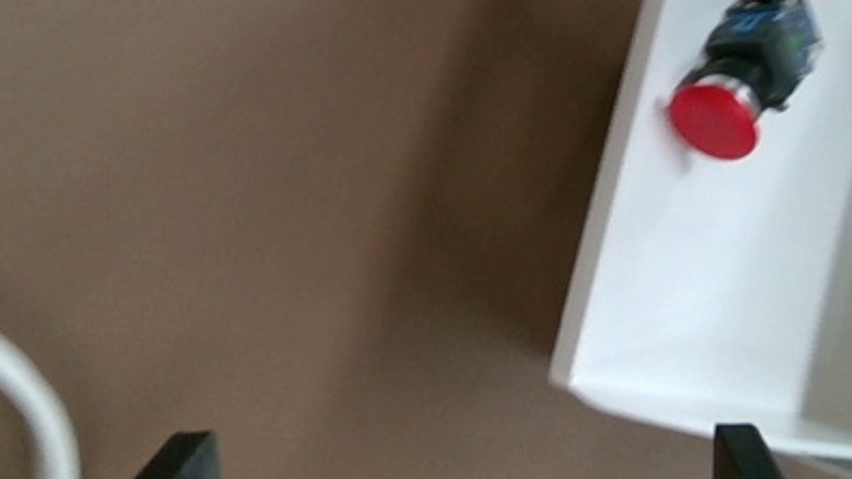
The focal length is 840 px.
(1) Planning a pinch grasp: is the red-capped button at x=712, y=119 narrower than the 0.083 metres finger gap? Answer yes or no.
Solution: Yes
